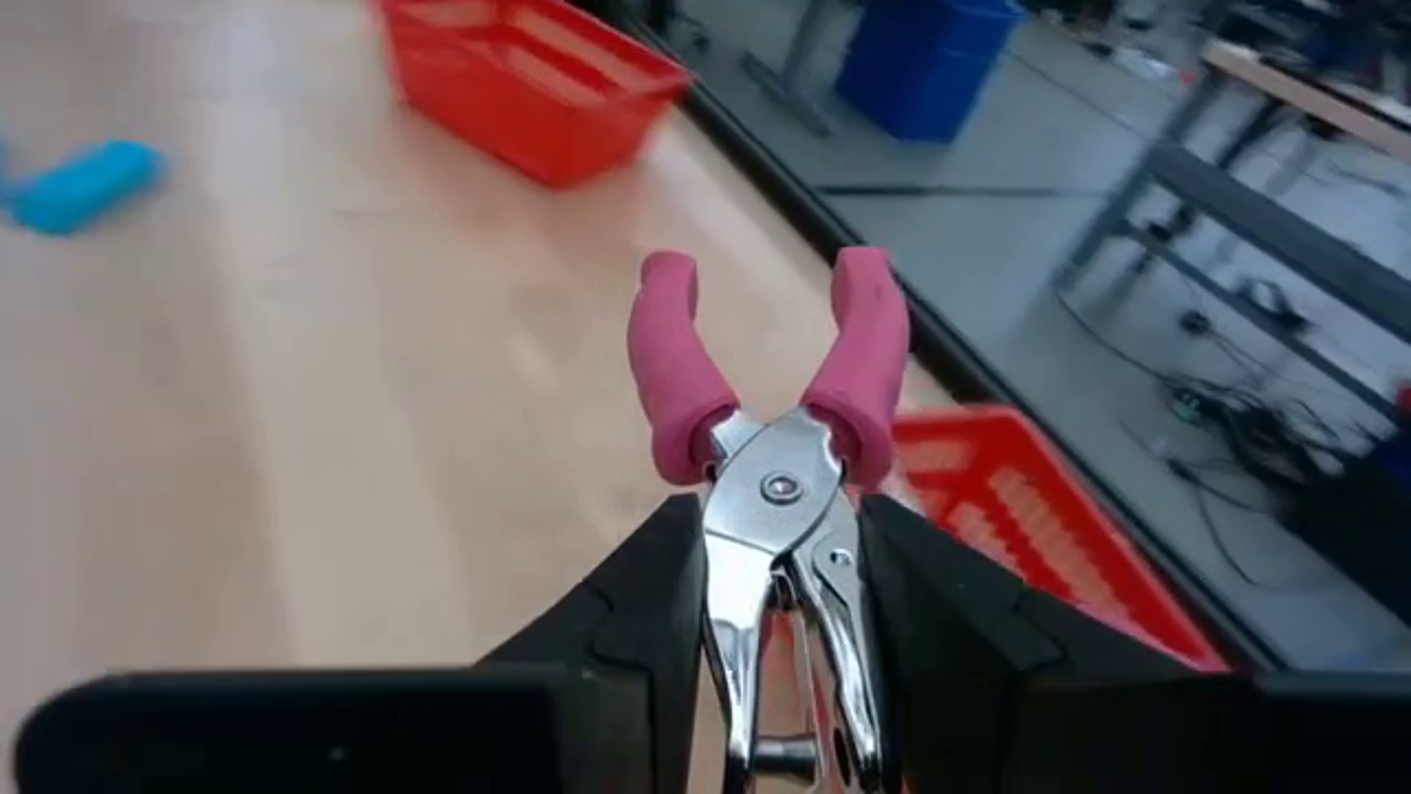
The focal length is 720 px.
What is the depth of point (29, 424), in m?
0.214
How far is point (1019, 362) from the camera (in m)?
2.059
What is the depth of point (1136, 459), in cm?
185.8
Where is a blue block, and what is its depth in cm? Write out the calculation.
Location: (104, 175)
Endpoints: (19, 223), (154, 153)
Span in pixels = √((154 − 19)² + (223 − 153)²) = 152 px
True span ≈ 5.7 cm
Distance from the camera = focal length × true span / span in pixels = 720 × 5.7 / 152 = 27.0 cm
